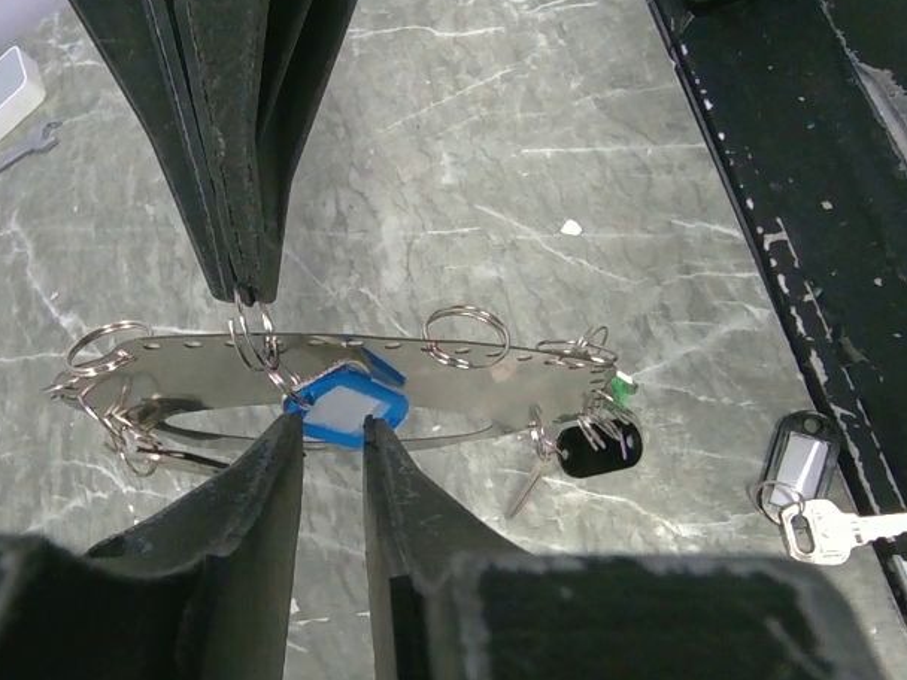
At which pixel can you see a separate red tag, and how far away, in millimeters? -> I can't tell, because I don't see any separate red tag.
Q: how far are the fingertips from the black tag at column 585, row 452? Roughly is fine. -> around 183 millimeters
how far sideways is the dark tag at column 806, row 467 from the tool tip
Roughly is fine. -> right: 185 millimeters
